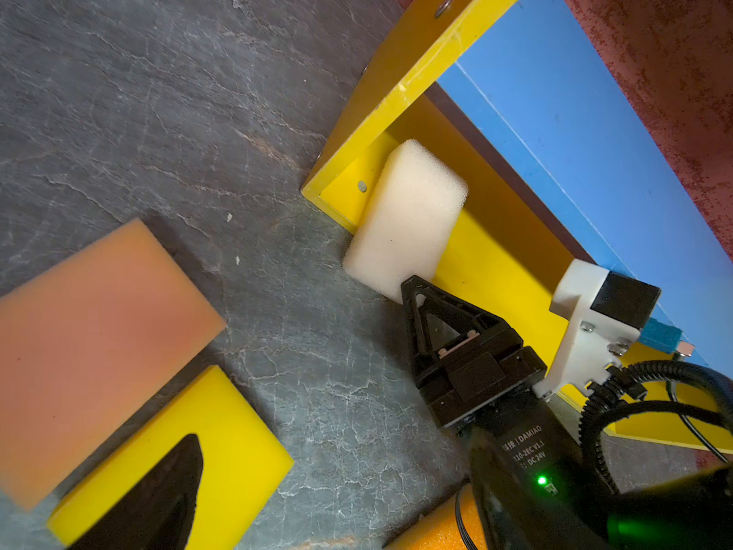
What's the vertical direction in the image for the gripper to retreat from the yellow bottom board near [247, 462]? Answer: up
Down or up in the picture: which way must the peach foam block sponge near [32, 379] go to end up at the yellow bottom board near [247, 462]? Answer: down
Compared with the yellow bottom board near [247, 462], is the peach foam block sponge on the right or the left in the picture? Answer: left
